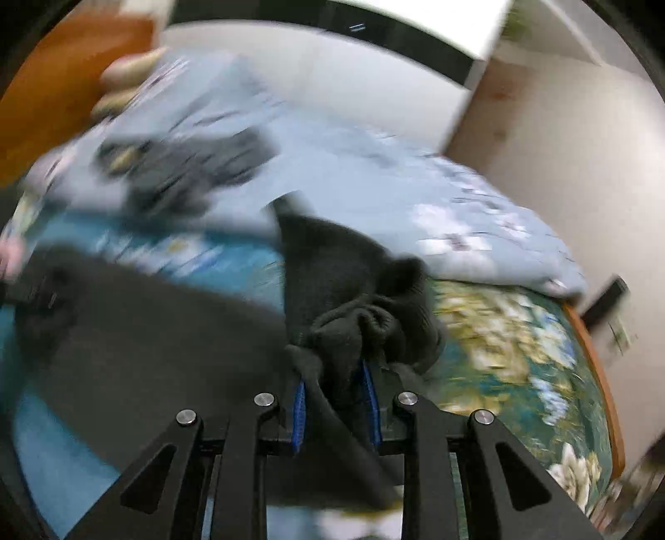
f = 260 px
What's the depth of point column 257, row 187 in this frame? Depth: 41.5 cm.
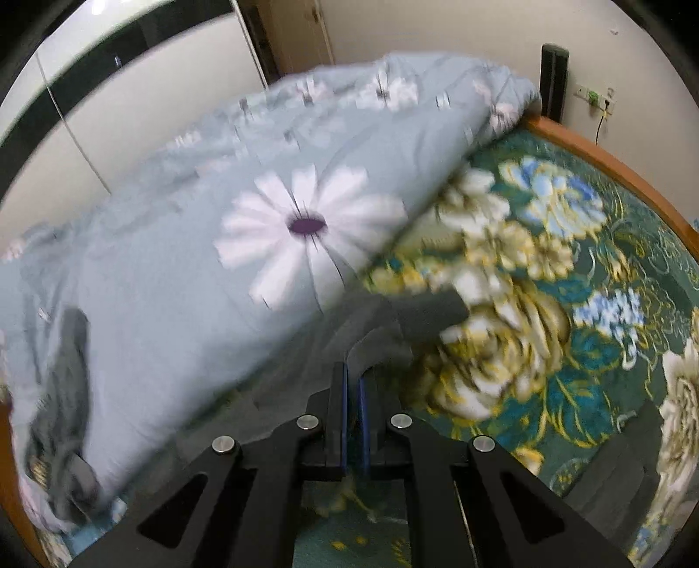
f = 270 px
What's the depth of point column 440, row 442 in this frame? Depth: 6.6 cm.
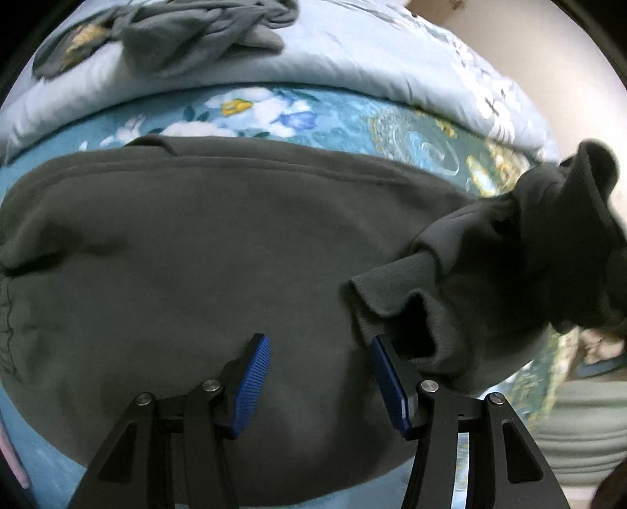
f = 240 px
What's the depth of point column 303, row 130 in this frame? Depth: 18.3 cm.
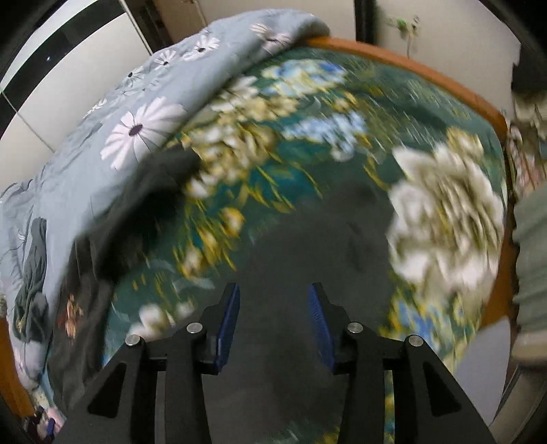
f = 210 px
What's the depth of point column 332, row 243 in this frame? Depth: 21.8 cm.
